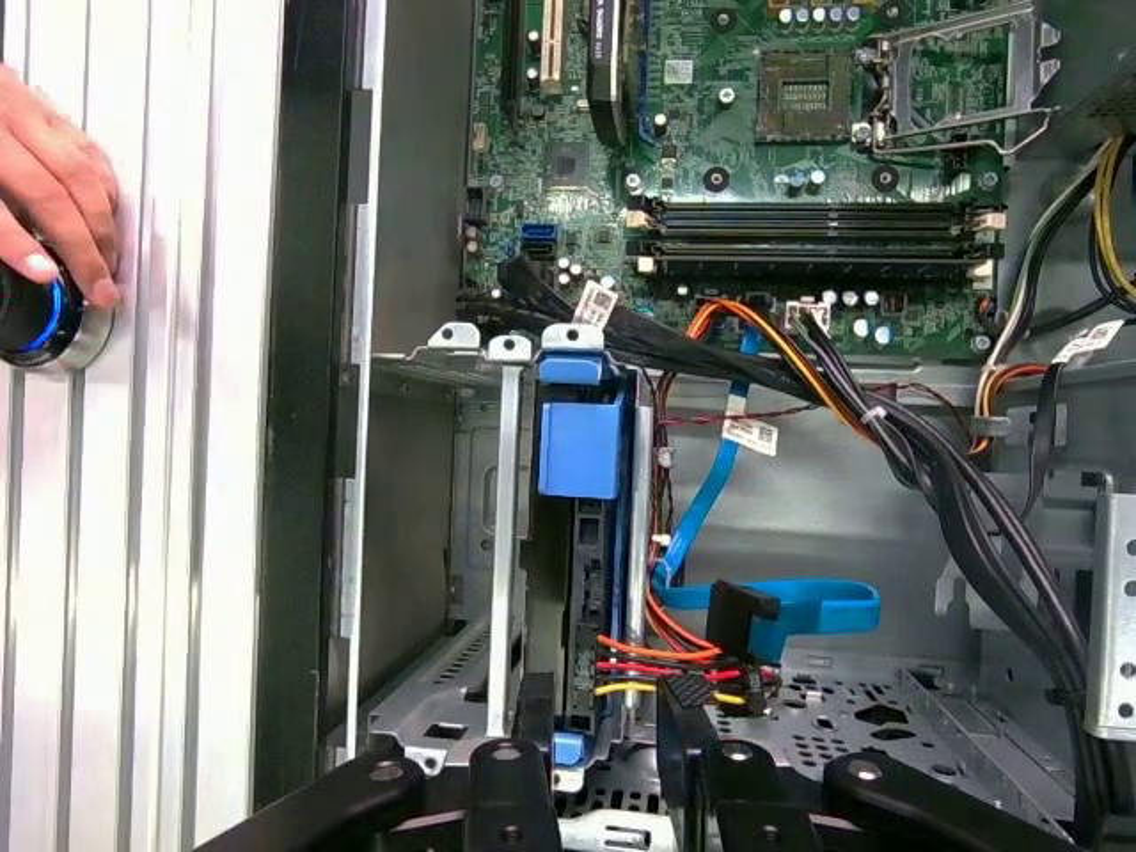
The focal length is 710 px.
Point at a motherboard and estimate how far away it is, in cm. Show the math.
Pixel: (783, 155)
Endpoints: (470, 149), (1003, 183)
Size in the image = sqrt((1003 - 470)**2 + (183 - 149)**2) = 534 px
Actual size ~ 24.4 cm
Distance from the camera = focal length * actual size / size in the image = 710 * 24.4 / 534 = 32.4 cm
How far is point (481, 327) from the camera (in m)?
0.327
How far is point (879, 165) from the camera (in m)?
0.316
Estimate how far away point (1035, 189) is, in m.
0.314
